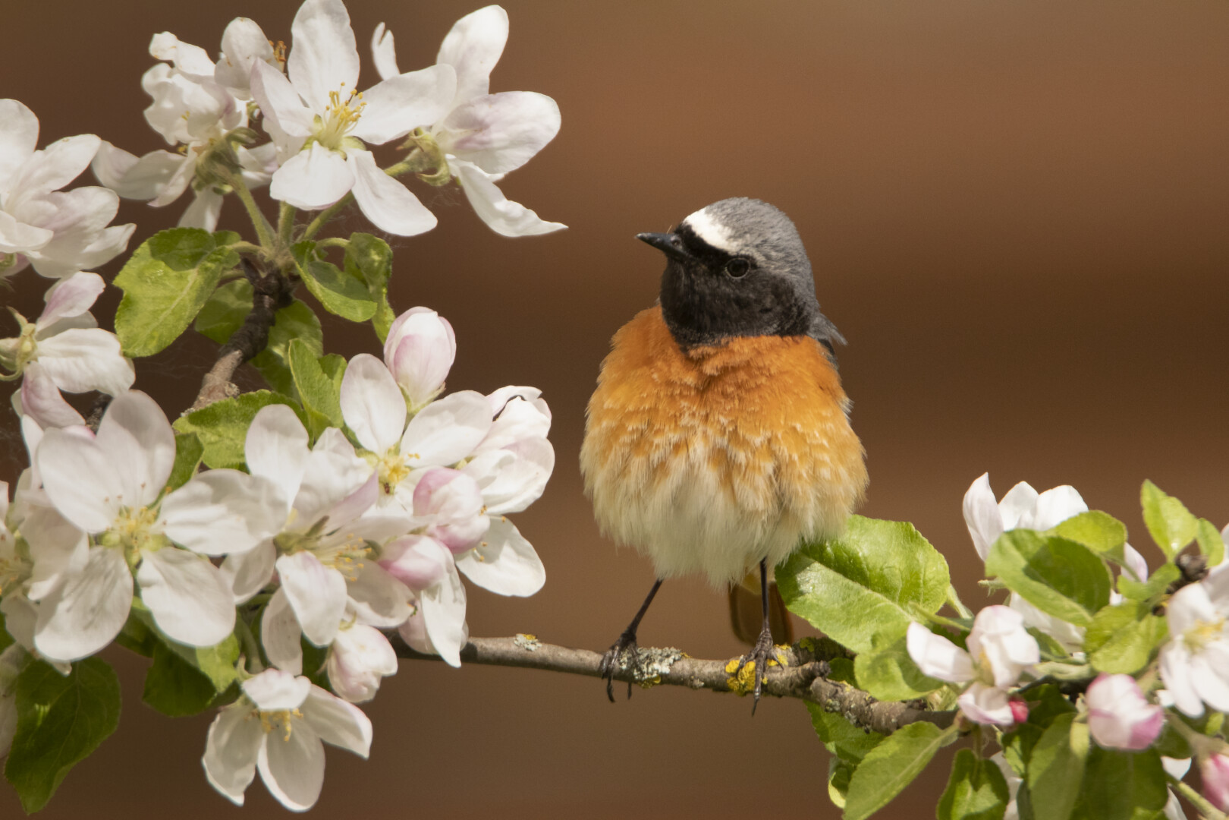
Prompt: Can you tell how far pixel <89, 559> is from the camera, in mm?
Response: 226

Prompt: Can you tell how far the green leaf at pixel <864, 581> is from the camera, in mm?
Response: 281

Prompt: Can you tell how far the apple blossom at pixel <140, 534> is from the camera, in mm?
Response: 227

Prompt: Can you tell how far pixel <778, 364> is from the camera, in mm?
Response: 406

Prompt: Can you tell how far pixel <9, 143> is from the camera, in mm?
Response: 258

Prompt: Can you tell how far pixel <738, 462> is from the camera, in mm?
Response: 400

